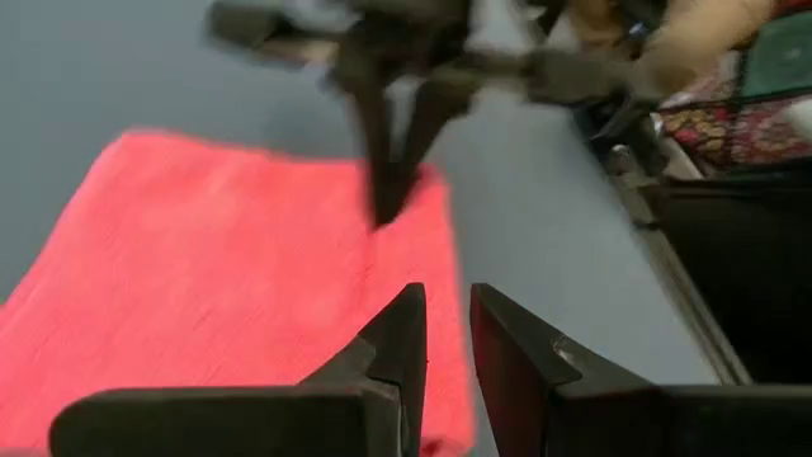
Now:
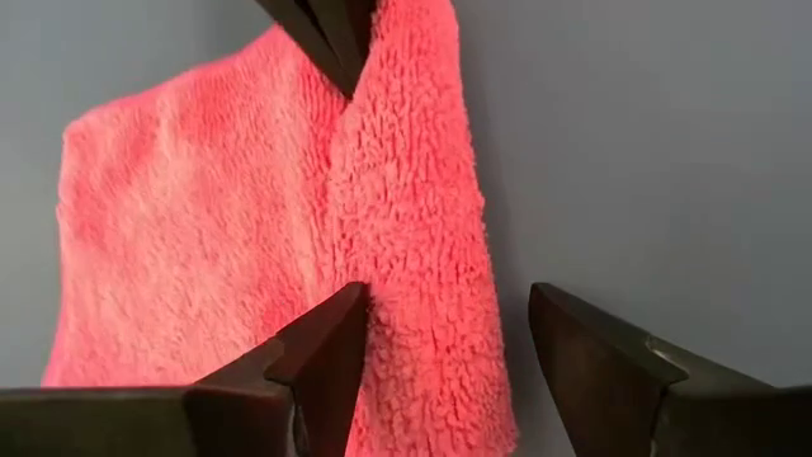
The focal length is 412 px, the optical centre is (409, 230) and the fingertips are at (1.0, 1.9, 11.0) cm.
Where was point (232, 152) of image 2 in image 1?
[279, 214]
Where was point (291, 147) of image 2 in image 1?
[332, 231]
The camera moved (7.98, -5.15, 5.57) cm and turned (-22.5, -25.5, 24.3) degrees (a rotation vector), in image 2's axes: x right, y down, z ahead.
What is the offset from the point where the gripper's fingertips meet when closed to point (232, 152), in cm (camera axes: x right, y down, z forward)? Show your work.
In image 1: (279, 214)
Lens distortion: small
Without the rotation = (279, 214) rotated by (22.5, 25.5, -24.3) degrees = (430, 67)
Parallax in x = 430 - 232 = 198 px
Pixels from centre = 430 - 409 = 21 px
Depth = (focal length × move right - pixels from centre × move ahead) / parallax = (412 × 7.98 - 21 × 5.57) / 198 = (3287.76 - 116.97) / 198 = 3170.79 / 198 = 16.0 cm
Right of the camera = (x - centre x) × depth / focal length = (232 - 409) × 16.0 / 412 = -6.9 cm
Down from the camera = (y - centre y) × depth / focal length = (152 - 230) × 16.0 / 412 = -3.0 cm
Offset = (right, down, depth) - fingertips = (-6.9, -3.0, 16.0) - (1.0, 1.9, 11.0) = (-7.9, -4.9, 5.0) cm
If I closed now, would that point be between the fingertips? no
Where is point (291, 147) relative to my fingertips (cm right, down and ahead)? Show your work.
In image 1: (332, 231)
Lens distortion: small
Without the rotation = (332, 231) rotated by (22.5, 25.5, -24.3) degrees = (487, 56)
Parallax in x = 487 - 291 = 196 px
Pixels from centre = 487 - 409 = 78 px
Depth = (focal length × move right - pixels from centre × move ahead) / parallax = (412 × 7.98 - 78 × 5.57) / 196 = (3287.76 - 434.46) / 196 = 2853.3 / 196 = 14.6 cm
Right of the camera = (x - centre x) × depth / focal length = (291 - 409) × 14.6 / 412 = -4.2 cm
Down from the camera = (y - centre y) × depth / focal length = (147 - 230) × 14.6 / 412 = -2.9 cm
Offset = (right, down, depth) - fingertips = (-4.2, -2.9, 14.6) - (1.0, 1.9, 11.0) = (-5.2, -4.8, 3.6) cm
If I closed now, would that point be between the fingertips? no
